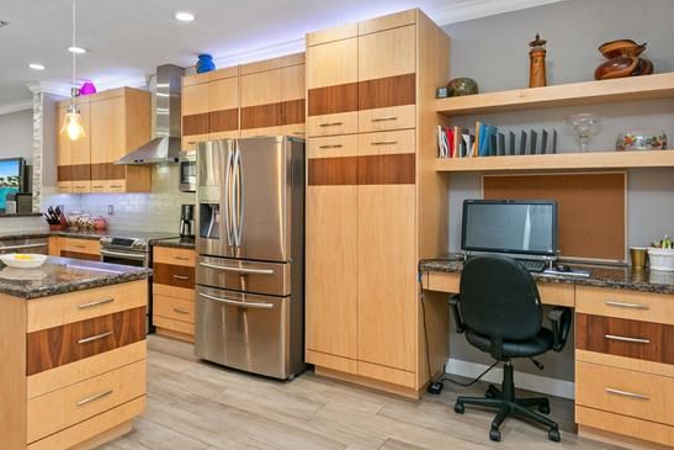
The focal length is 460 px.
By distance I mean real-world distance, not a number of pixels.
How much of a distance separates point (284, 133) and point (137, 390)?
2.26 metres

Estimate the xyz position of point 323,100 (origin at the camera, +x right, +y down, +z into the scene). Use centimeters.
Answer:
(-10, -94, 341)

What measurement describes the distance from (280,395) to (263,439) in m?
0.60

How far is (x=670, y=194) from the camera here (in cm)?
290

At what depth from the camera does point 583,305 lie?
8.50ft

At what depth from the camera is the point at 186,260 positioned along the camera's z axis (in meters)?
4.30

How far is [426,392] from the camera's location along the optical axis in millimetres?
3299

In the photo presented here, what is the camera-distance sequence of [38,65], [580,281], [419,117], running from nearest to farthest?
[580,281] → [419,117] → [38,65]

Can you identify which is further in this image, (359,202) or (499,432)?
(359,202)

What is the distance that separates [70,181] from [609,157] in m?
5.75

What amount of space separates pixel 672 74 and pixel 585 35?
2.27ft

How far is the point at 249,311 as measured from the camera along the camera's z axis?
3.56 meters

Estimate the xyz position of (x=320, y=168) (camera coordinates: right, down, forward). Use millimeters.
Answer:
(-123, -432, 3443)

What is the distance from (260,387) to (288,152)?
1721 millimetres

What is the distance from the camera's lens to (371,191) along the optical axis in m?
3.22

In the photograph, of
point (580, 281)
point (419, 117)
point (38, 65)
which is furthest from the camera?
point (38, 65)

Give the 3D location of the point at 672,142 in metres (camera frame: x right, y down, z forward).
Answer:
(2.05, -0.51, 2.86)

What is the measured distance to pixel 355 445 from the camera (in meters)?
2.62

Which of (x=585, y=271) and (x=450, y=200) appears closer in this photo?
(x=585, y=271)

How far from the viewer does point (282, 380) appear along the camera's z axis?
349 cm

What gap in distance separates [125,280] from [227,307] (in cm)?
125

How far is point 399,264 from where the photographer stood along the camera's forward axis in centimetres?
313

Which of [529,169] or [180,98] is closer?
[529,169]
